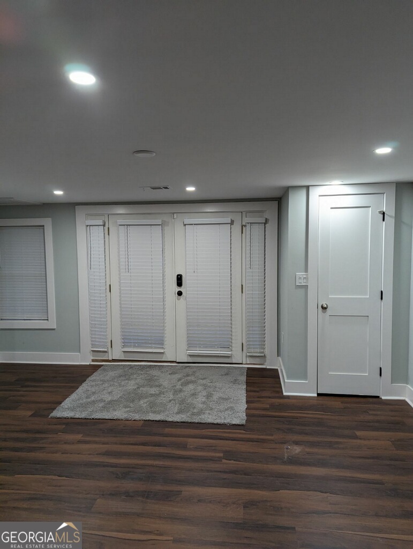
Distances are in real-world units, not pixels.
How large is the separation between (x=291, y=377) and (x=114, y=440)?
1.94 meters

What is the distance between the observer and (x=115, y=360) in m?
4.84

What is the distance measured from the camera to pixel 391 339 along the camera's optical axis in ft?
11.5

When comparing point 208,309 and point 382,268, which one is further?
point 208,309

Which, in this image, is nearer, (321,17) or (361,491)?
(321,17)

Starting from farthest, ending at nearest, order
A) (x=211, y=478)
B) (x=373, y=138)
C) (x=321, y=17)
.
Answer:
(x=211, y=478) → (x=373, y=138) → (x=321, y=17)

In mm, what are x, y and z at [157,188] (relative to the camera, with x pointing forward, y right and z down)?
(3596, -530, -924)

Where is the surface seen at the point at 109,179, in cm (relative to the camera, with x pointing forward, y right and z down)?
(311, -90, -88)

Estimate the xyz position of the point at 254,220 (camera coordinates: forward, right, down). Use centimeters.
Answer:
(441, 64, -72)

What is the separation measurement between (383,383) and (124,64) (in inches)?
148

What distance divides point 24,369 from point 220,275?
9.86 ft

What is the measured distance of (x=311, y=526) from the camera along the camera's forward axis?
192 cm

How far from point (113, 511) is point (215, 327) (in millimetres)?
2751

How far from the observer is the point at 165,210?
4.58 meters

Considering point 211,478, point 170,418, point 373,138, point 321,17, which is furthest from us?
point 170,418

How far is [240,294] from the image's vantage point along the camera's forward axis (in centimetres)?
455

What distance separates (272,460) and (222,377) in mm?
1686

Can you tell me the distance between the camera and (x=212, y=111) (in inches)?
59.7

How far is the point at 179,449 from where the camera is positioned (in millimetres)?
2686

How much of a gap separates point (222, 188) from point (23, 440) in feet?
9.94

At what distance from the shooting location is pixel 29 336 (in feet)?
16.0

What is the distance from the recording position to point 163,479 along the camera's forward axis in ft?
7.66

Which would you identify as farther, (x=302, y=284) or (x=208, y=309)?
(x=208, y=309)
